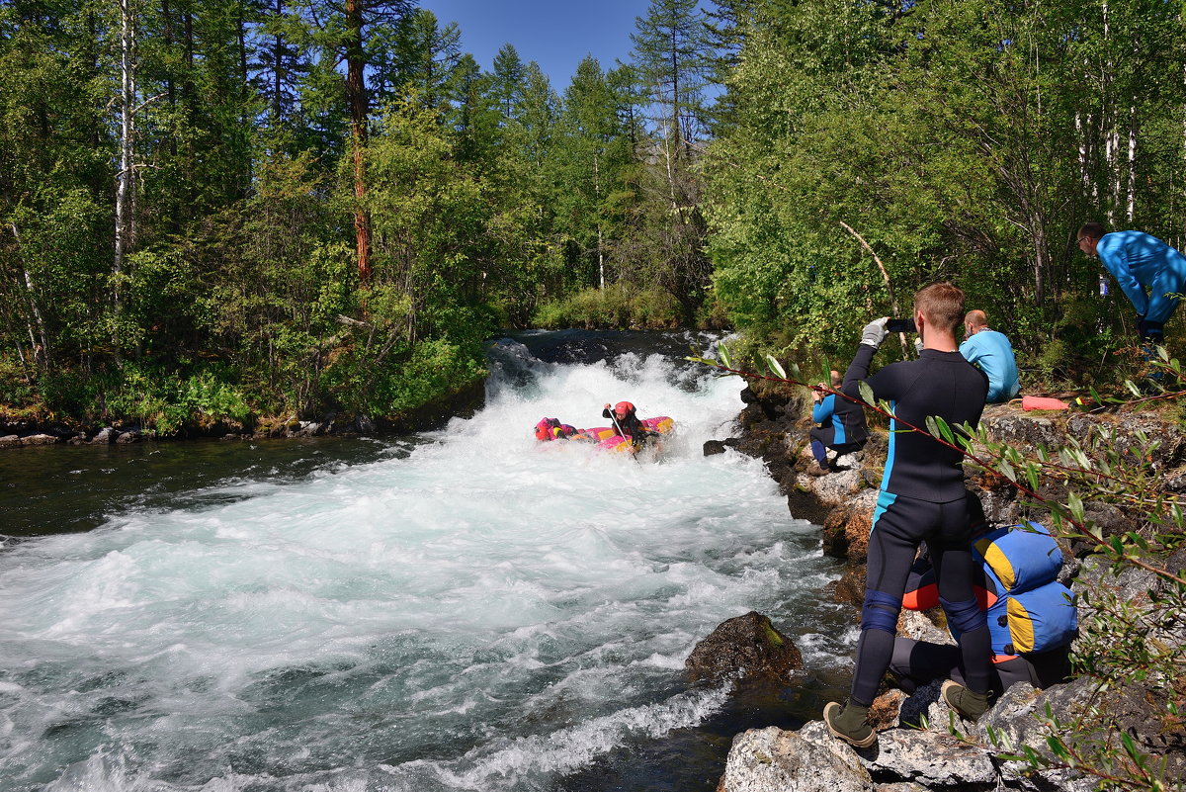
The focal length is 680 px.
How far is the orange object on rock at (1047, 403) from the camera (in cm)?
519.9
